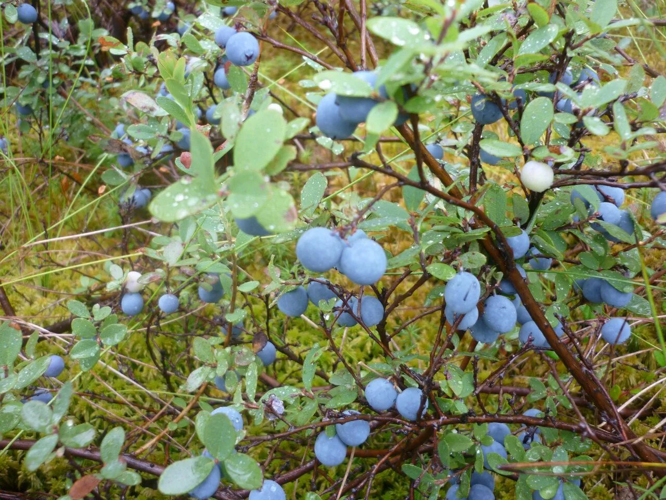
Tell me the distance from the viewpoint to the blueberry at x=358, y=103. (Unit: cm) 12.6 centimeters
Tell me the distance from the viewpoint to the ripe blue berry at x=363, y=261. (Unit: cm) 13.4 centimeters
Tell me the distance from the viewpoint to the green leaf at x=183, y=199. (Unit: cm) 12.4 centimeters
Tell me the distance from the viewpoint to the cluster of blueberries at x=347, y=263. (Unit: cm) 13.6 centimeters
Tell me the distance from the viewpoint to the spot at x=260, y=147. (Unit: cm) 12.3 centimeters
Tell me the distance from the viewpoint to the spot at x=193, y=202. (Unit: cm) 12.4 centimeters
